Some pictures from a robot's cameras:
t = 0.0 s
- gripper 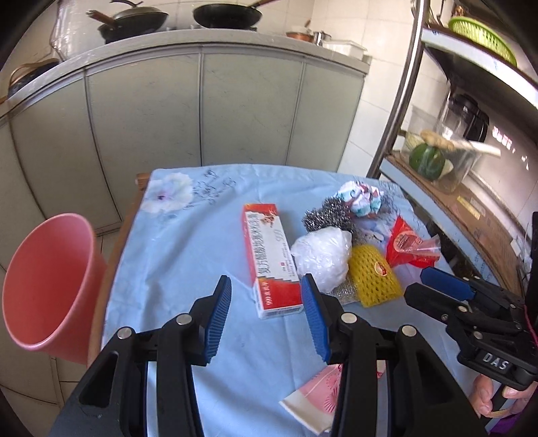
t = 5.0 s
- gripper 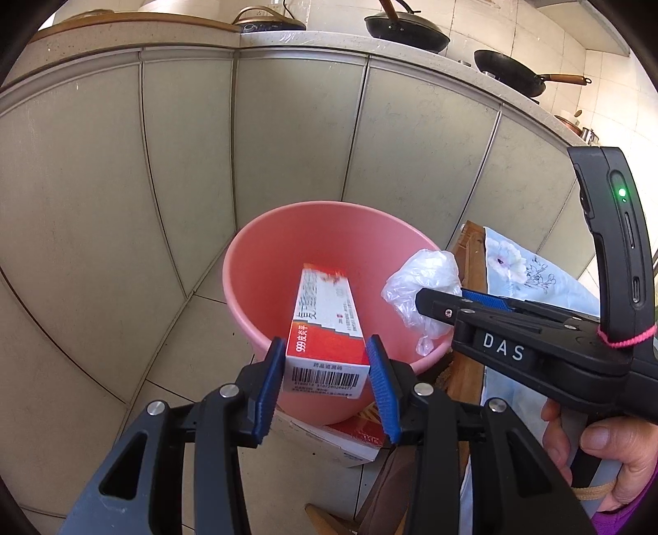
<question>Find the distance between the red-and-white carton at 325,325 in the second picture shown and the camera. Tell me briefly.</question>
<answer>Roughly 13.8 cm.</answer>
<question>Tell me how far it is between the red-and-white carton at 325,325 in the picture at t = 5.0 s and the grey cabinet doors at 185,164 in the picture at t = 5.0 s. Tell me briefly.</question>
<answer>roughly 58.5 cm</answer>
